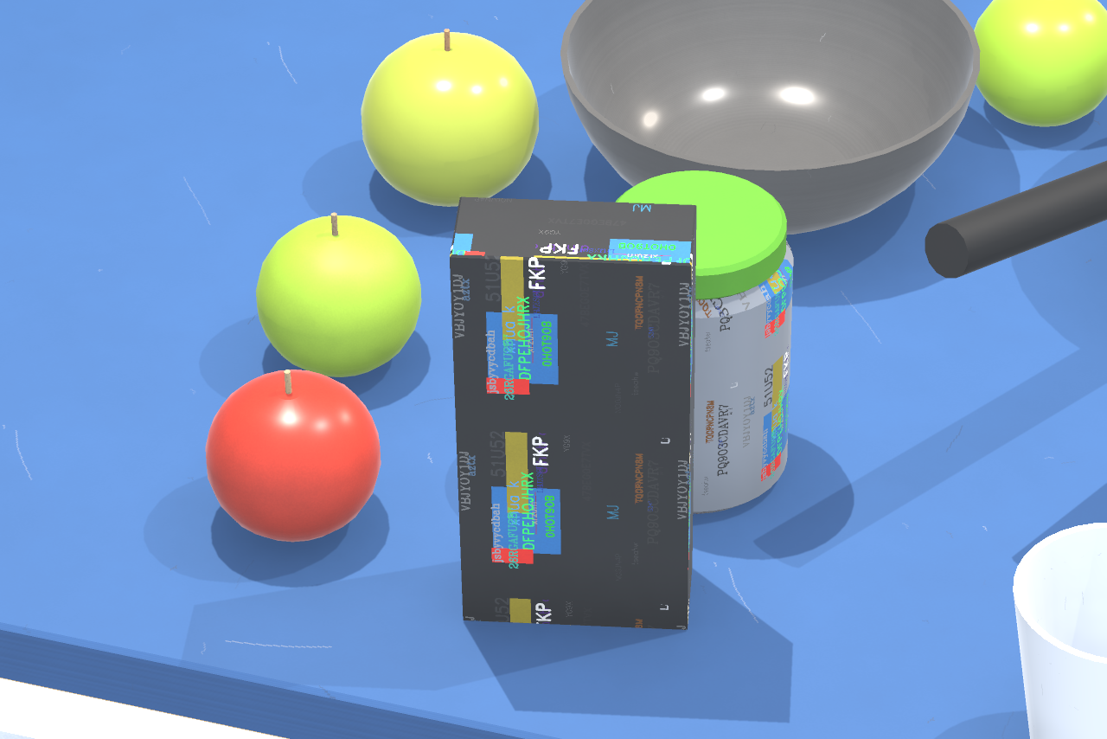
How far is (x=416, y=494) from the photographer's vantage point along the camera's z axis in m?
1.527

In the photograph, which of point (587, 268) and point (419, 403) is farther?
point (419, 403)

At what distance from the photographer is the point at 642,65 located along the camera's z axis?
1723 mm

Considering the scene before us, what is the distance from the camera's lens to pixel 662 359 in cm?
137.9

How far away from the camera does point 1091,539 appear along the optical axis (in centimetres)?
138.3

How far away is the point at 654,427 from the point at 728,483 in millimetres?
110

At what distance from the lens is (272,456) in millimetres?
1463

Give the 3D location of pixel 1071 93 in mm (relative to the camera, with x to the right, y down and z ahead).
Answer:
(234, -125, 1698)

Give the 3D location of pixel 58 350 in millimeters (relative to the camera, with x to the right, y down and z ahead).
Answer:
(-212, -8, 1608)

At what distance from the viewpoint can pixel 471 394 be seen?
139.6cm

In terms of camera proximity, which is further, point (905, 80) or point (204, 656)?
point (905, 80)

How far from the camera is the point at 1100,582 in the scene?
4.568ft

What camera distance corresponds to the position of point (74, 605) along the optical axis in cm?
147.6

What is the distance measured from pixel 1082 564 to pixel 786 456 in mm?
178

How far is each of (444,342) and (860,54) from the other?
261 mm

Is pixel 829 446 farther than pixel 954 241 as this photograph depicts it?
Yes

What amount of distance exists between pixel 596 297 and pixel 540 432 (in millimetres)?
67
